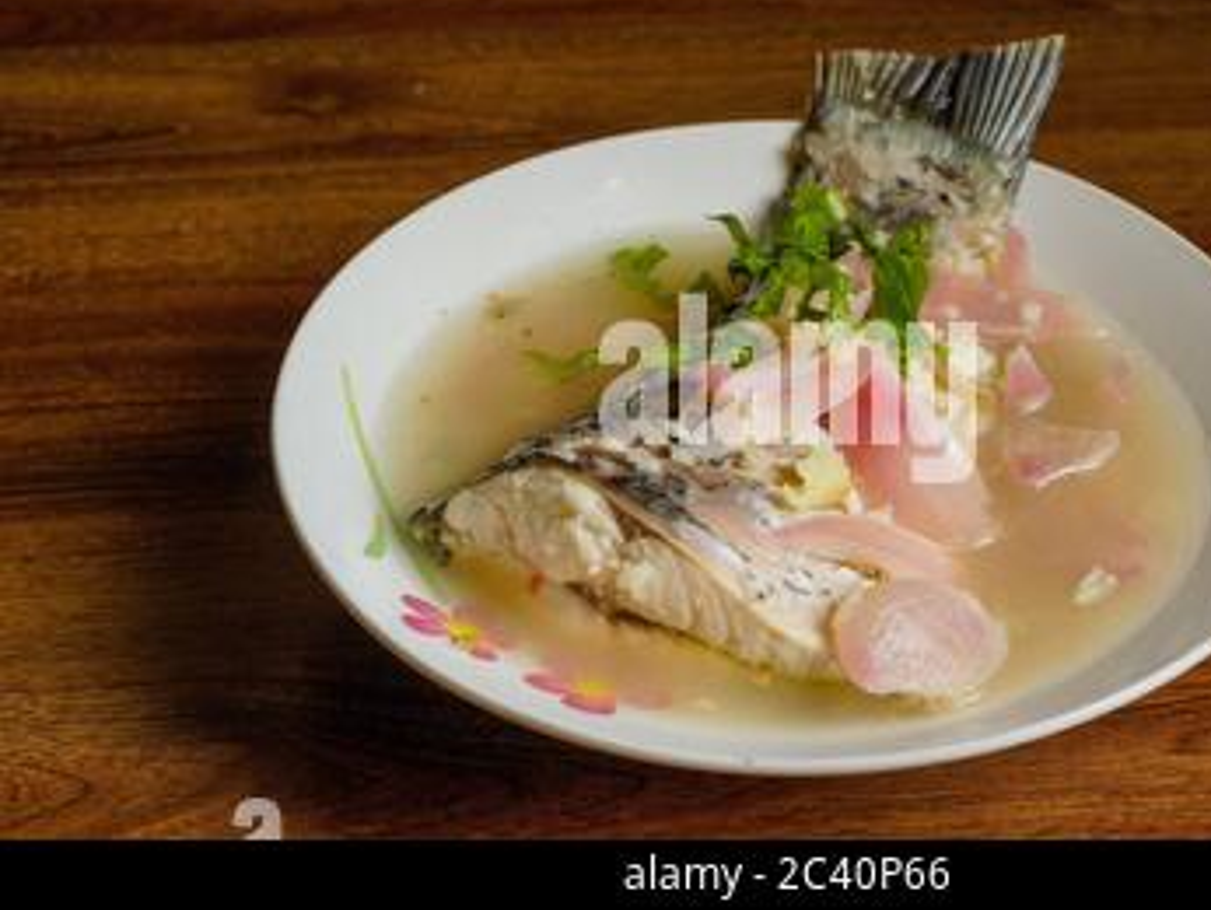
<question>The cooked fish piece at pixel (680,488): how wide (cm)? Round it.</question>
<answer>9</answer>
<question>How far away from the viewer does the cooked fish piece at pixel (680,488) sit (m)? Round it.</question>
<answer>0.57</answer>
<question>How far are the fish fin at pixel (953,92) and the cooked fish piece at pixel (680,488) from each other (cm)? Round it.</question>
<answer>16</answer>
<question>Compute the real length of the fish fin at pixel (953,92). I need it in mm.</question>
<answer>56</answer>
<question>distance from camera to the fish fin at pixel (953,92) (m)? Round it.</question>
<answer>0.69</answer>
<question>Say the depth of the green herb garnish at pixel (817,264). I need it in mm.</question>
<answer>638</answer>
